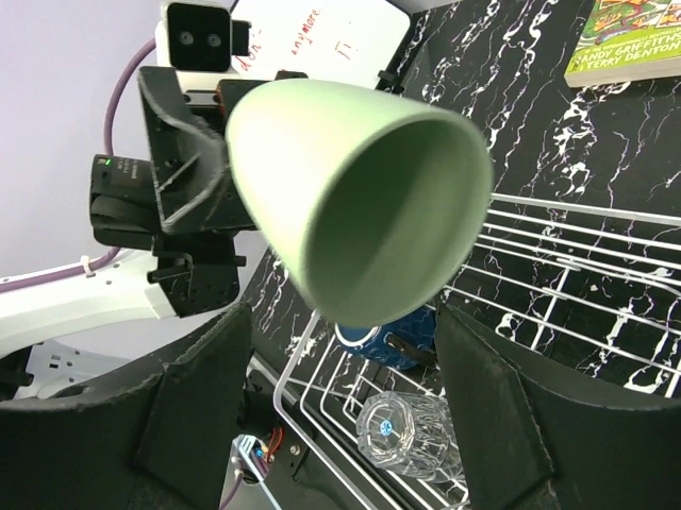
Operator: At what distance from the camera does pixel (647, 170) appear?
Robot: Pixel (647, 170) sits about 41.8 centimetres away.
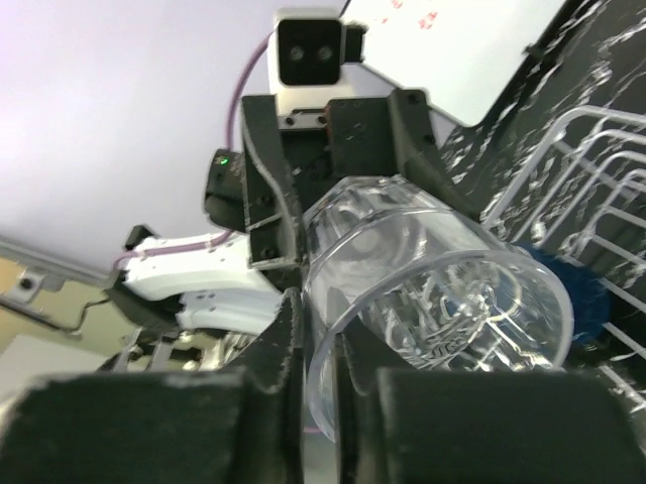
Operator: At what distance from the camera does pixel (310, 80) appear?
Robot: Pixel (310, 80) sits about 25.3 centimetres away.
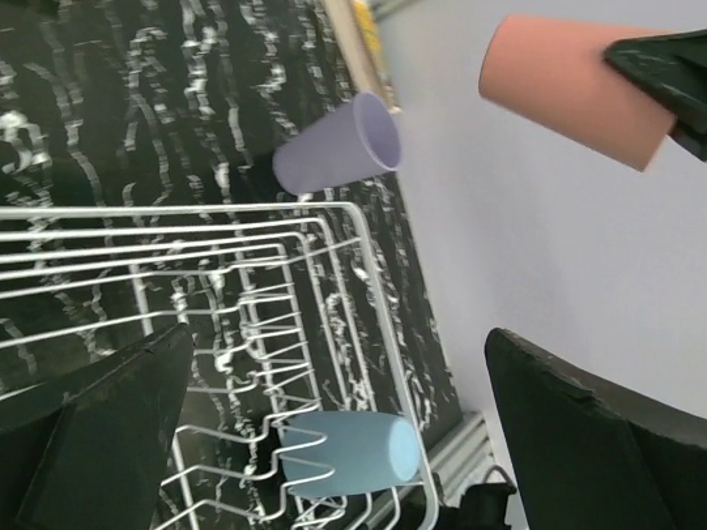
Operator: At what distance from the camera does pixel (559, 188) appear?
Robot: Pixel (559, 188) sits about 77.7 centimetres away.
